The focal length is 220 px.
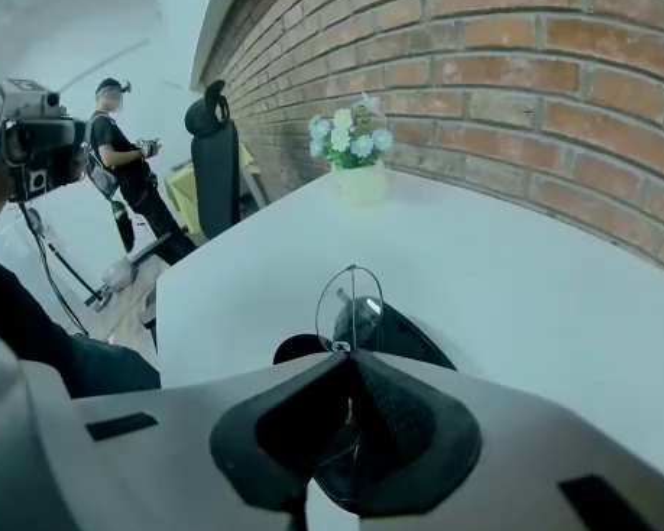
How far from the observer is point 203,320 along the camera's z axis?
1.042ft

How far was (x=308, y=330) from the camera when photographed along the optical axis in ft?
0.865

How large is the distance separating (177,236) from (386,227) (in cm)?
176.2

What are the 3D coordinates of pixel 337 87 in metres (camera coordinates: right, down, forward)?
(0.007, -0.468, 0.473)

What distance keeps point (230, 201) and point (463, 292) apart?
2.343ft

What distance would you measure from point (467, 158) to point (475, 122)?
70 millimetres

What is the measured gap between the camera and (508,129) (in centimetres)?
24.1

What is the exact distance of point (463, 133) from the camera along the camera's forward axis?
0.309m

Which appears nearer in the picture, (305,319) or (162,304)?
(305,319)

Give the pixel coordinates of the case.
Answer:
(407, 334)

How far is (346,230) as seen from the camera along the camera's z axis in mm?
380

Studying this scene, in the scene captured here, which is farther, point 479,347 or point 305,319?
point 305,319

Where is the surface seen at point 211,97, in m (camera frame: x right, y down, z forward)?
(-0.410, -0.540, 0.563)

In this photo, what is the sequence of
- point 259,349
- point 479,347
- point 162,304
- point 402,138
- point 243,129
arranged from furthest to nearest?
1. point 243,129
2. point 402,138
3. point 162,304
4. point 259,349
5. point 479,347

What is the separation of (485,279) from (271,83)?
998 millimetres

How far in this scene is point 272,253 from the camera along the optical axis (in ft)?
1.272

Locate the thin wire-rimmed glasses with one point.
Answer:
(350, 297)

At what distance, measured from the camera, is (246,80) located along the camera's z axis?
0.866 metres

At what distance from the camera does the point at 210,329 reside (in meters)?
0.303
